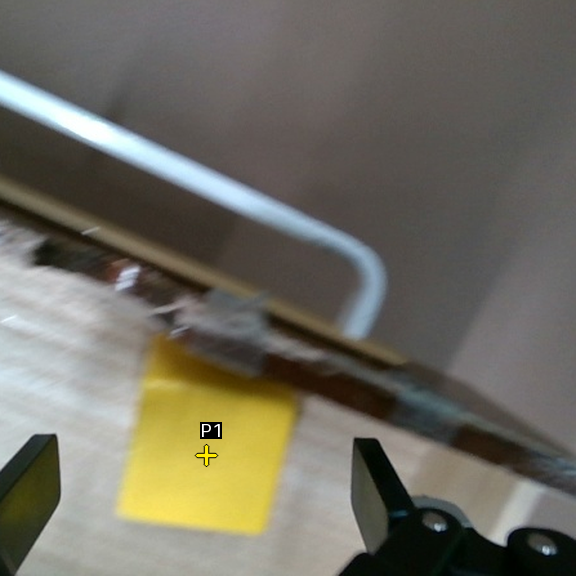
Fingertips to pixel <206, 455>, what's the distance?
0.3 centimetres.
